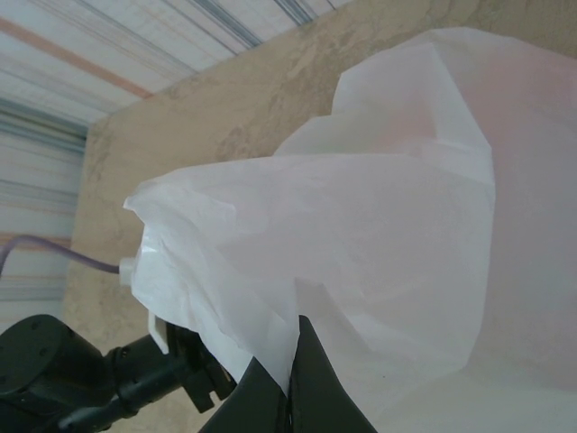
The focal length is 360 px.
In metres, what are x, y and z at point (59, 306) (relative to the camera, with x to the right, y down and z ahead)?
(-0.501, 0.203, 0.779)

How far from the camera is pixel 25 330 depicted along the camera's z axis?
258 millimetres

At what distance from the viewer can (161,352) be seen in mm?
265

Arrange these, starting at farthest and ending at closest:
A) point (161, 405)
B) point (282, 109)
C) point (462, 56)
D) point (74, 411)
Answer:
point (161, 405) > point (282, 109) > point (462, 56) > point (74, 411)

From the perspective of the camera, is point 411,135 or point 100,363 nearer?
point 100,363

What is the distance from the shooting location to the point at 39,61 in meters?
0.558

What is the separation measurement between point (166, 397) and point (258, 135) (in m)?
0.377

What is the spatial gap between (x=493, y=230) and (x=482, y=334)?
78mm

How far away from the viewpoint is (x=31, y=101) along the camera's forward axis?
697mm

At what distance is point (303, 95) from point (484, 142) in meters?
0.215

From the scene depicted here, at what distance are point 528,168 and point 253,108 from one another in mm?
324

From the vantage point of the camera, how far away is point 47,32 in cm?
48.8

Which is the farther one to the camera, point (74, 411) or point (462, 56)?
point (462, 56)

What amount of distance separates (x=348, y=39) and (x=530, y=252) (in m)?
0.285

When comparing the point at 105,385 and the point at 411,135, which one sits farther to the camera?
the point at 411,135

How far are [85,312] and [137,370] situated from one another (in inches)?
18.94

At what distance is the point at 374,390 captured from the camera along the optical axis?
29.2 cm

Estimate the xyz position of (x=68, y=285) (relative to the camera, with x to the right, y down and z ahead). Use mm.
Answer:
(-453, 148, 731)

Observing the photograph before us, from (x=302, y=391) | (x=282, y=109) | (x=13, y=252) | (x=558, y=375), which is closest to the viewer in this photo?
(x=302, y=391)

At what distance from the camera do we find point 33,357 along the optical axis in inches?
9.51

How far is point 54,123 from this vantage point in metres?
0.769

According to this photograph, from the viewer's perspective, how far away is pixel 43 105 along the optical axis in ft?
2.322

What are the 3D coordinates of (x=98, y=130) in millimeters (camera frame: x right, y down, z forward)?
(-403, -180, 758)
